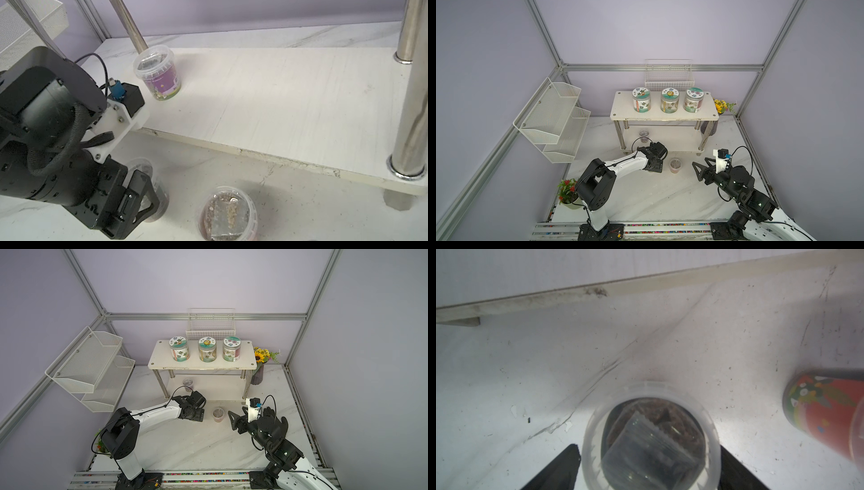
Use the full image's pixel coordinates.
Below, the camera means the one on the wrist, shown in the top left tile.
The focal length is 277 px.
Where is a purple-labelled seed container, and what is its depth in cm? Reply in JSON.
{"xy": [157, 71], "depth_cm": 42.8}
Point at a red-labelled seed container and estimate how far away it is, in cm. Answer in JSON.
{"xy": [228, 224], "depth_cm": 29.4}
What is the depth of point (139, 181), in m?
0.308
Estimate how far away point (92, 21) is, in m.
0.910
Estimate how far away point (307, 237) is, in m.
0.315
